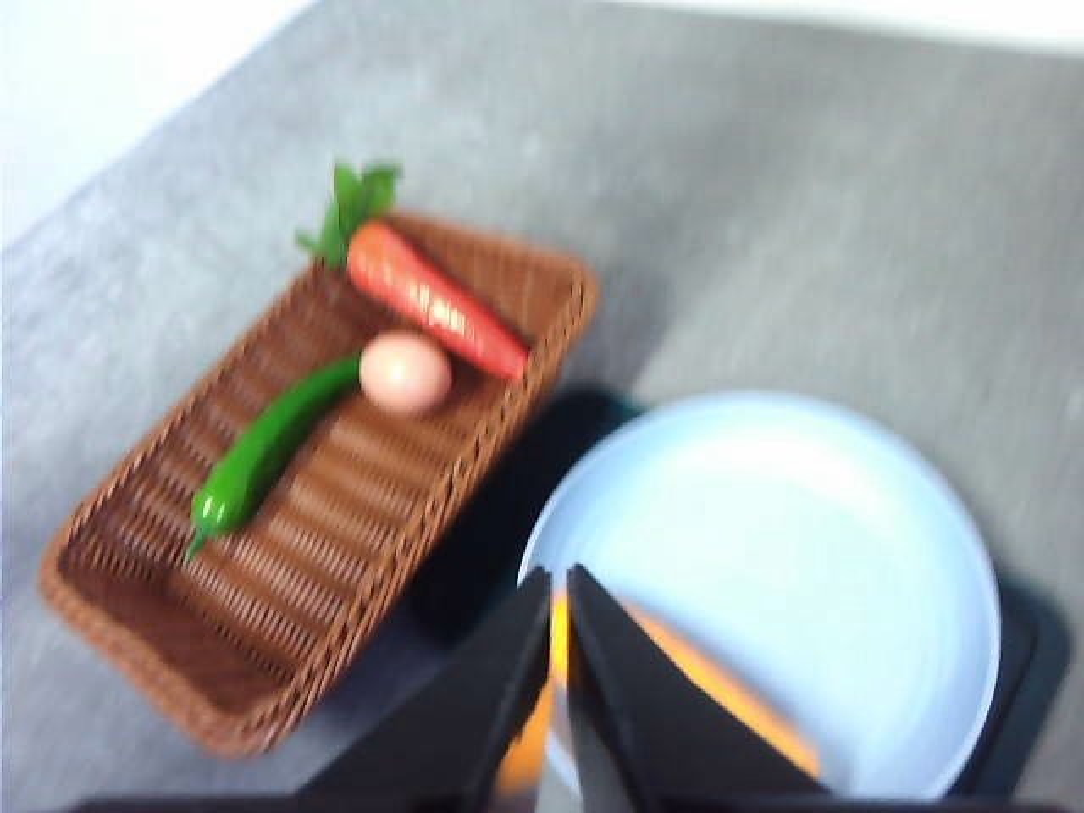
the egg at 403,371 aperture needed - 0.052 metres
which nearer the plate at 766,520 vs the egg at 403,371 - The plate
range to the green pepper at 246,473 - 0.420 metres
